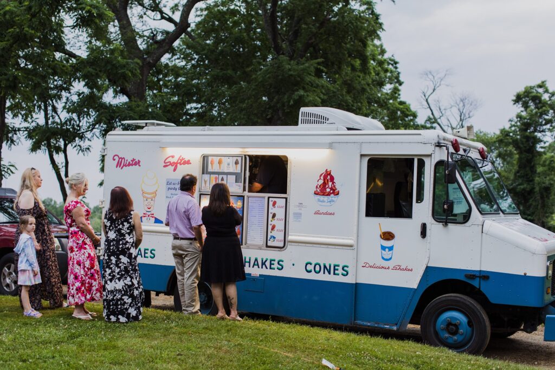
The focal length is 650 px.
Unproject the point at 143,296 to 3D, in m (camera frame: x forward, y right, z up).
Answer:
(7.86, -1.62, -1.35)

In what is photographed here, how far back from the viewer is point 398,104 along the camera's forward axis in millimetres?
26984

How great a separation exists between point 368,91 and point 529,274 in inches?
589

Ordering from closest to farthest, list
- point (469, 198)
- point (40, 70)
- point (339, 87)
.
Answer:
point (469, 198) < point (40, 70) < point (339, 87)

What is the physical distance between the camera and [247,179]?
9.09 m

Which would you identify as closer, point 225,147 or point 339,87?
point 225,147

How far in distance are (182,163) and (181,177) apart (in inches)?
15.9

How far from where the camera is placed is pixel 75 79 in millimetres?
19625

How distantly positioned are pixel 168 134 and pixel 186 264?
2114 mm

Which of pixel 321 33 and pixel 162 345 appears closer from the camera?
pixel 162 345

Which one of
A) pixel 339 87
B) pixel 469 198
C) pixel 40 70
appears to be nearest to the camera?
pixel 469 198

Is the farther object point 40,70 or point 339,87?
point 339,87

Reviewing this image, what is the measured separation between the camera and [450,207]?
25.5 ft

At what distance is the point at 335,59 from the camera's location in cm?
2134

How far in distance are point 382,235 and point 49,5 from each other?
37.1ft

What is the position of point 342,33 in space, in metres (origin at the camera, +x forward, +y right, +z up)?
(20.69, 2.07, 4.84)

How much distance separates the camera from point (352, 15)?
795 inches

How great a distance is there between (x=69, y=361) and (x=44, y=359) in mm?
243

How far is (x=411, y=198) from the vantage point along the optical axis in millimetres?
8070

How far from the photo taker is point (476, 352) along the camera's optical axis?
763 cm

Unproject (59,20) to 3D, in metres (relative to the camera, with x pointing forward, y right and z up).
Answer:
(16.52, -5.56, 4.20)

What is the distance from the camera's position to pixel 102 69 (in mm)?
18766

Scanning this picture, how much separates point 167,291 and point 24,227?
2.36 metres
